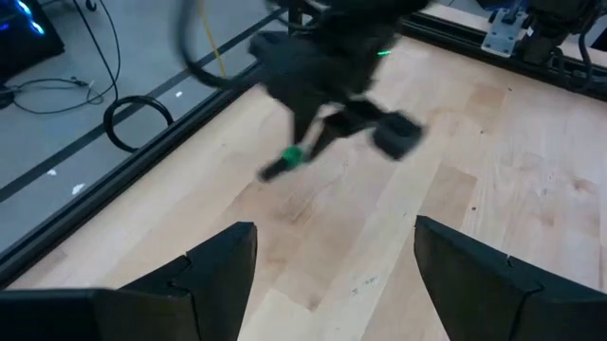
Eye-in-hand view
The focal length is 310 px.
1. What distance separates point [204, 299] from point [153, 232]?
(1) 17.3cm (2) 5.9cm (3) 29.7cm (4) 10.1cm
3
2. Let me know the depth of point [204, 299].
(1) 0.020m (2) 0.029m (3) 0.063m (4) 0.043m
3
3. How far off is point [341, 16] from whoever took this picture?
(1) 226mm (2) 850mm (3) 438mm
1
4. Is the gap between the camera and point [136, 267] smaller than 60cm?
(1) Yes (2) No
1
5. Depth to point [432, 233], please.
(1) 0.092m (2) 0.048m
1
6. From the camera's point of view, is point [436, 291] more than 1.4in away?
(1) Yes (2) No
1
